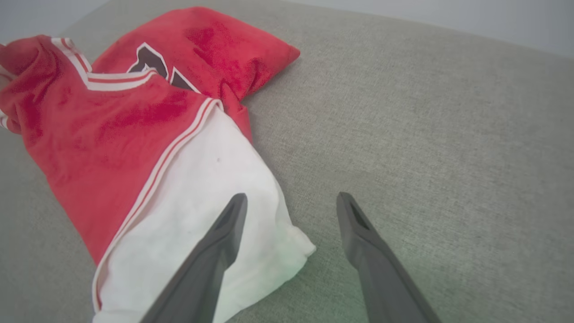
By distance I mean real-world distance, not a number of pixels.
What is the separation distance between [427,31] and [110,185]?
0.350 m

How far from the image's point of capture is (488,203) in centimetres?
14.1

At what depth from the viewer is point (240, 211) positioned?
0.093m

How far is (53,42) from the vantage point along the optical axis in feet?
0.675

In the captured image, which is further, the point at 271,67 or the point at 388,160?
the point at 271,67

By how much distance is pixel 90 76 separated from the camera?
19.3cm

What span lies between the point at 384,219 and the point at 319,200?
0.144 ft

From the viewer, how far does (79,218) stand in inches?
6.02

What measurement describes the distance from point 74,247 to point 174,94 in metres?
0.153

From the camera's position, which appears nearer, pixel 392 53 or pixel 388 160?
pixel 388 160

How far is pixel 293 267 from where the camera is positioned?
0.417 ft

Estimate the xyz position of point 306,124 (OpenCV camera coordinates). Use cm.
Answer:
(1.7, -3.0, 18.7)

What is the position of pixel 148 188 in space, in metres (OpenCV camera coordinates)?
(-0.089, 0.018, 0.142)

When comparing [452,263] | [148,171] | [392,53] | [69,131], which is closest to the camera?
[452,263]

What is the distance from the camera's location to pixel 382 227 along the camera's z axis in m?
0.142

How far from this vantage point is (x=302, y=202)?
0.156m

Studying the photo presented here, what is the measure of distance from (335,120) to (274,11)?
227 millimetres

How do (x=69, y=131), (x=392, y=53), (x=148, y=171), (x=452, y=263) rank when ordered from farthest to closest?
(x=392, y=53) → (x=69, y=131) → (x=148, y=171) → (x=452, y=263)

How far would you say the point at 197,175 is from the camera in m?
0.143

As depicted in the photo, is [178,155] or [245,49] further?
[245,49]

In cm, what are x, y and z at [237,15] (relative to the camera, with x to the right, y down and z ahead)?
(-7.0, -21.0, 31.5)

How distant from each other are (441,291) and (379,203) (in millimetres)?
58

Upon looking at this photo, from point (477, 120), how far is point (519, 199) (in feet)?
0.223
